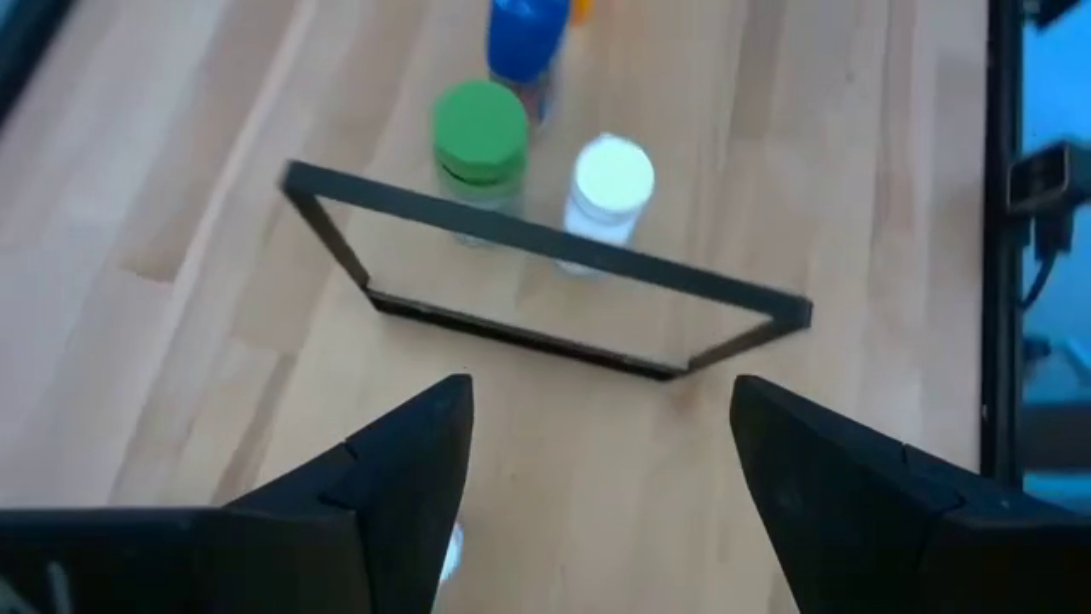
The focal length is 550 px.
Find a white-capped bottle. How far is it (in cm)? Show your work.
Pixel: (611, 190)
Edges: (573, 180), (649, 199)
Size in pixels = sqrt((649 - 573)^2 + (199 - 180)^2) = 78 px
Physical size ≈ 3.8 cm
Distance from the camera = focal length * physical size / size in pixels = 550 * 3.8 / 78 = 26.8 cm
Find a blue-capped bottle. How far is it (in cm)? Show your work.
Pixel: (508, 52)
Edges: (488, 54), (555, 64)
Size in pixels = sqrt((555 - 488)^2 + (64 - 54)^2) = 68 px
Physical size ≈ 3.6 cm
Distance from the camera = focal length * physical size / size in pixels = 550 * 3.6 / 68 = 29.1 cm
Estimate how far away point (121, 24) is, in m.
0.398
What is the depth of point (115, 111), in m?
0.381
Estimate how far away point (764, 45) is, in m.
0.460
